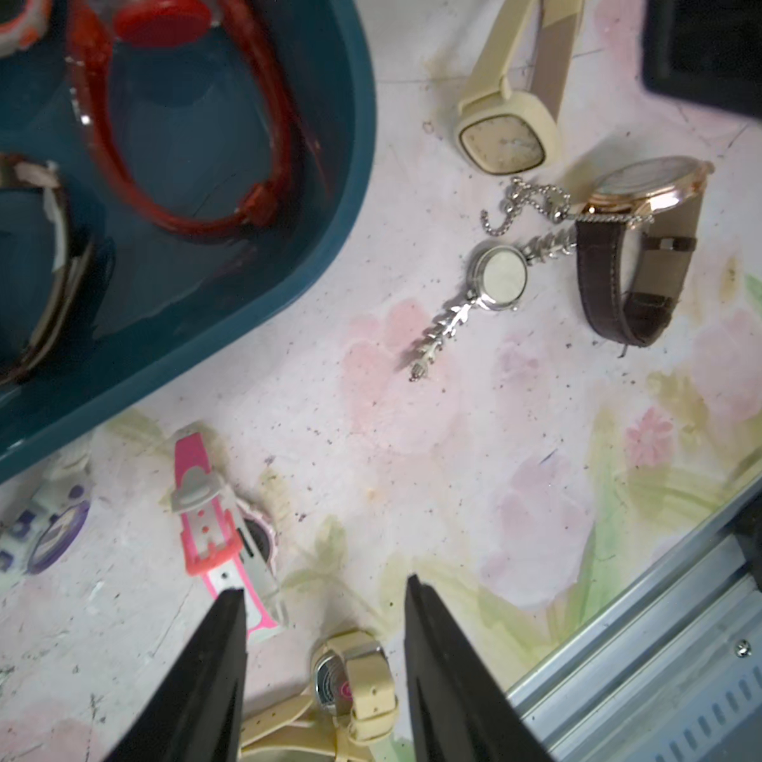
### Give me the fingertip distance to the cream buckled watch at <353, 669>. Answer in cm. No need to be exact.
8 centimeters

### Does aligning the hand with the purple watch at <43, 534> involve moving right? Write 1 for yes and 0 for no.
0

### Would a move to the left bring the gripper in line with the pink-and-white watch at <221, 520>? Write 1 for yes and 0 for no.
1

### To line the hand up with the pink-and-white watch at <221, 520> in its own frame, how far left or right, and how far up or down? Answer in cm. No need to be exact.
4 centimeters left, 2 centimeters down

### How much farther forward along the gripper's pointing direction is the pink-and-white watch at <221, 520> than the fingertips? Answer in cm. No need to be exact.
5 centimeters

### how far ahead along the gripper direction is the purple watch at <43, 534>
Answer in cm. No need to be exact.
4 centimeters

